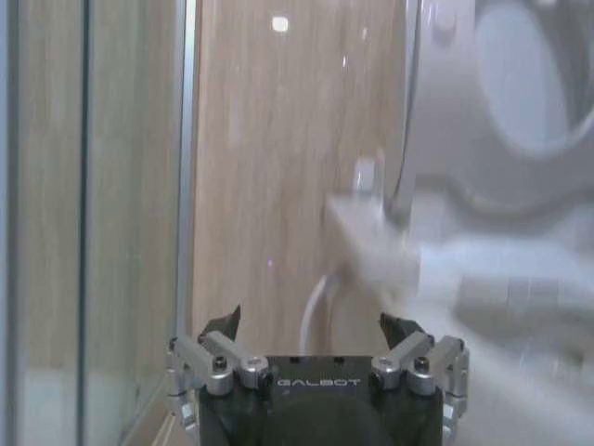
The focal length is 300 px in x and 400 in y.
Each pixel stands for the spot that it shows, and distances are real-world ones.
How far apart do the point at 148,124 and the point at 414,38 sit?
1.759 feet

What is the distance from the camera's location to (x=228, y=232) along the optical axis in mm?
738

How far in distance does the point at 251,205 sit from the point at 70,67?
0.415 m

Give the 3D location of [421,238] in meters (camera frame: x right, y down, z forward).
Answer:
(0.177, 0.012, 0.436)

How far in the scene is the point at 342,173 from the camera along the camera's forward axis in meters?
0.768

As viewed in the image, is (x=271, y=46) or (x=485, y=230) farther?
(x=271, y=46)

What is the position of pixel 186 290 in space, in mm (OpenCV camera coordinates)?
(-272, 113, 724)

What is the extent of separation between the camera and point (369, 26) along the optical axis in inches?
30.80

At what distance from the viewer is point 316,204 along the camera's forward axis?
0.758 meters

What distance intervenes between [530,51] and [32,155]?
0.754 meters

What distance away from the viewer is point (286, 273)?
74.6 cm

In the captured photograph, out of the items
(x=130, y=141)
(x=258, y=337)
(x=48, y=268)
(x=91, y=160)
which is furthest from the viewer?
(x=258, y=337)

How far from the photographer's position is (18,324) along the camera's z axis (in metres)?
0.341

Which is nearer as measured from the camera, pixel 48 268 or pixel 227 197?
pixel 48 268

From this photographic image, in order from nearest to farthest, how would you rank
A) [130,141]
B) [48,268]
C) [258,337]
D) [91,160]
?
[48,268]
[91,160]
[130,141]
[258,337]

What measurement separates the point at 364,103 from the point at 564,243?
1.556 ft

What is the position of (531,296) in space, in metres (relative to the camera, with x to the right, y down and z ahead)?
(0.316, 0.071, 0.408)

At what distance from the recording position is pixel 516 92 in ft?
1.712

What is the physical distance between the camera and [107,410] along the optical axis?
23.25 inches

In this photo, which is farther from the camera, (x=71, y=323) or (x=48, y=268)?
(x=71, y=323)

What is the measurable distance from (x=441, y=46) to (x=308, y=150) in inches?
15.64

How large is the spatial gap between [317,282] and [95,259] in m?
0.471

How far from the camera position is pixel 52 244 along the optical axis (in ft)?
1.278
